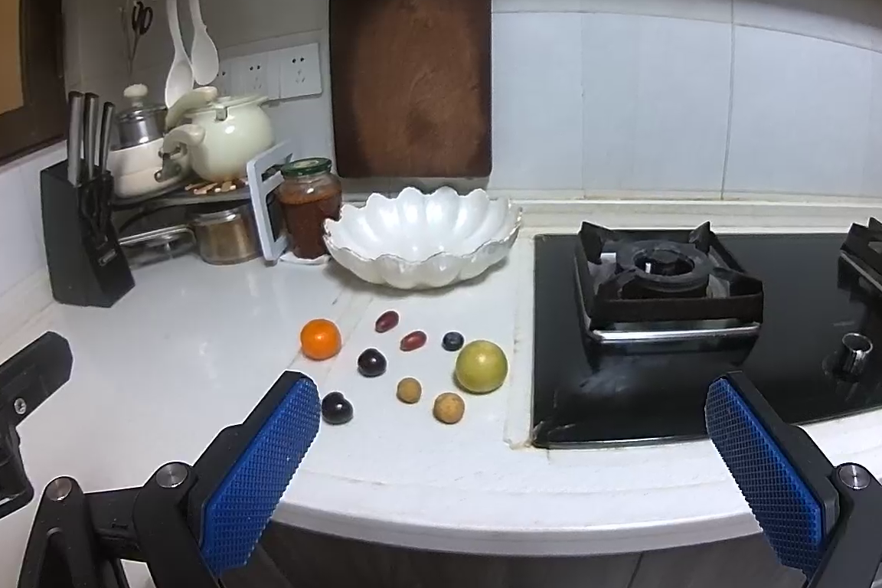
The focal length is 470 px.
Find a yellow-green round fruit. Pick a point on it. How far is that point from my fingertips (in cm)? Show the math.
Where the fingertips would meet: pixel (516, 363), depth: about 12.9 cm
Yellow-green round fruit: pixel (482, 361), depth: about 41.0 cm
Ahead = object depth - fingertip depth = 41.0 - 12.9 = 28.1 cm
Right of the fingertips: about -2.8 cm
Down from the fingertips: about 7.8 cm
Distance = sqrt(ahead^2 + right^2 + down^2) = sqrt(28.1^2 + (-2.8)^2 + 7.8^2) = 29.3 cm
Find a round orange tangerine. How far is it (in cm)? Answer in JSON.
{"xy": [321, 337], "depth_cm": 45.6}
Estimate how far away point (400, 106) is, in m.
0.730
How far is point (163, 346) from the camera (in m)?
0.462
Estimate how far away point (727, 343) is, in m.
0.469
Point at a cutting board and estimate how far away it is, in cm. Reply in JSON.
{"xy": [406, 26], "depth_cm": 68.1}
